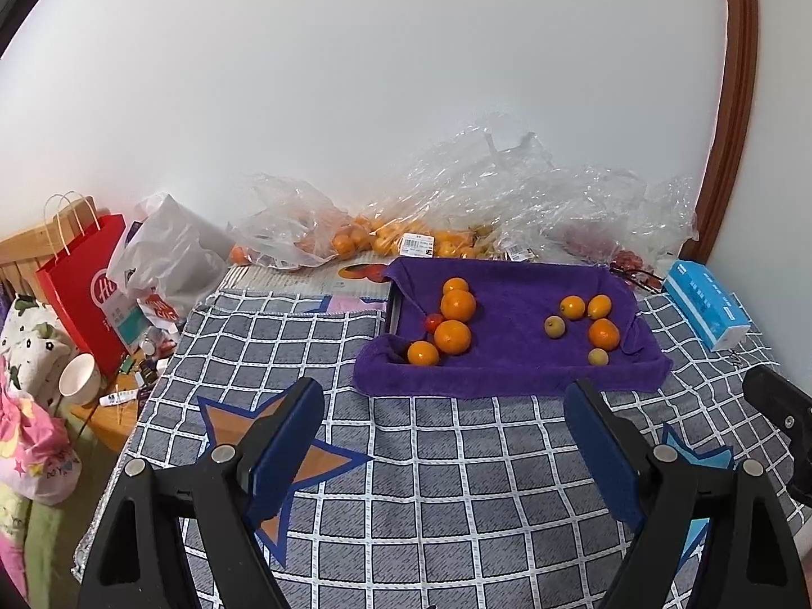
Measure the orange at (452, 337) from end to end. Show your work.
Real span ≈ 4.1 cm
Opposite edges: (433, 337), (470, 337)
Span in pixels = 470 - 433 = 37 px
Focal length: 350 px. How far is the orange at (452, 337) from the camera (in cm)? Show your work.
Depth = focal length × real span / span in pixels = 350 × 4.1 / 37 = 38.8 cm
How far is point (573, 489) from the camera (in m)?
0.26
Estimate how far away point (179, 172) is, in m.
0.51
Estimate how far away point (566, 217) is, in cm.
49.1
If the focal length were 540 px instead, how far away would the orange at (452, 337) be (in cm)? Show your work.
Depth = focal length × real span / span in pixels = 540 × 4.1 / 37 = 59.8 cm
